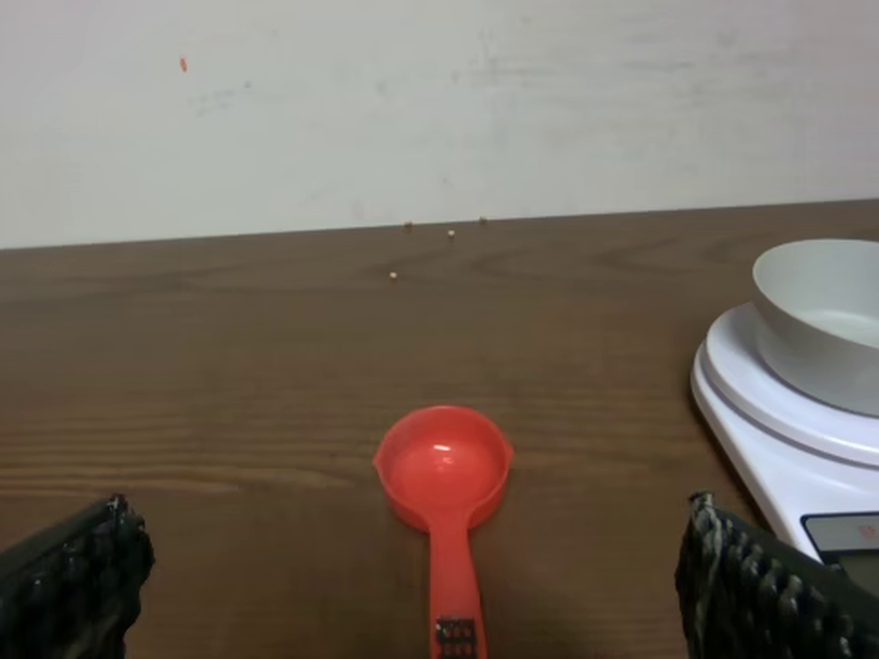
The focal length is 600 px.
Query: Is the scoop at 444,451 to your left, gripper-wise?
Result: nope
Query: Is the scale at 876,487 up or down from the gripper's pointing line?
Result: down
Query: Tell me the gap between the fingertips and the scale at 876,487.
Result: 270 mm
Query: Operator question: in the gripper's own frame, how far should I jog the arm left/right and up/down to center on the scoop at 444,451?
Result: right by 13 mm; down by 119 mm
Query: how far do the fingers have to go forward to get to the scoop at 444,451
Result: 178 mm
